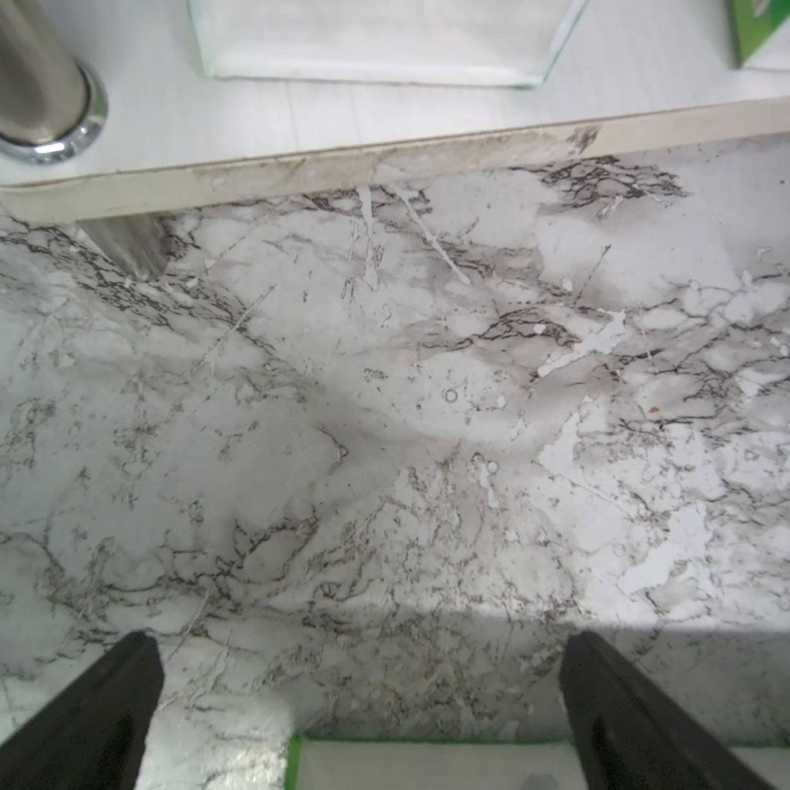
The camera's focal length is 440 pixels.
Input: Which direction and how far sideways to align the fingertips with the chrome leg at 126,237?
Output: From here, 75 mm to the left.
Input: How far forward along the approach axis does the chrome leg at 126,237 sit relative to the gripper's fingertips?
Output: Around 92 mm to go.
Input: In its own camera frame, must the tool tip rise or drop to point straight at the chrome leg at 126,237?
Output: Looks like up.
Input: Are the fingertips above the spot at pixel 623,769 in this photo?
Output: Yes.
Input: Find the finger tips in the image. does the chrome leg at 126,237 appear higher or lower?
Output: In the image, the chrome leg at 126,237 appears higher than the finger tips.
